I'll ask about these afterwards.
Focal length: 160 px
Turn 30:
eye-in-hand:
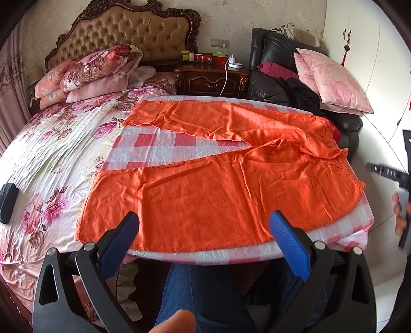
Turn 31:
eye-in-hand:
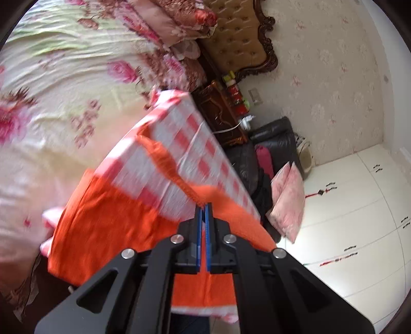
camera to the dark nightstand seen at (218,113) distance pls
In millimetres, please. Approx. 1184 mm.
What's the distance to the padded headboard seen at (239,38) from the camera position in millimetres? Approx. 1038 mm.
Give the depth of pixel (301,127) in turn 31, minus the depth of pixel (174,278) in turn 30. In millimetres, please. 1206 mm.
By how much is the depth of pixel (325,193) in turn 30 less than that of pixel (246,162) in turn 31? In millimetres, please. 782 mm.
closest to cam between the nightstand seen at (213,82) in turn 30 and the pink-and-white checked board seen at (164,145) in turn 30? The pink-and-white checked board.
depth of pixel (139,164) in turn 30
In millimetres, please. Approx. 375 mm.
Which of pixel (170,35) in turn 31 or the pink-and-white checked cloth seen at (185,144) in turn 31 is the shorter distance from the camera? The pink-and-white checked cloth seen at (185,144) in turn 31.
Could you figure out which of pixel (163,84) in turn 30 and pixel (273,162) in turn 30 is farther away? Pixel (163,84) in turn 30.
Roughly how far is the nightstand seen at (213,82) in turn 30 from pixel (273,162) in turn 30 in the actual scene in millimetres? Approx. 994 mm.
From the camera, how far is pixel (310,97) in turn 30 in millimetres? Approx. 751 mm.
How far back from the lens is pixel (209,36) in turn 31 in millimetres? Approx. 1022 mm.
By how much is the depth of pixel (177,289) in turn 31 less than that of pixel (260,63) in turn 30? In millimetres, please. 731 mm.
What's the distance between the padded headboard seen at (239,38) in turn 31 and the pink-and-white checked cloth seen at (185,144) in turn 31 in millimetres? Approx. 1288 mm.
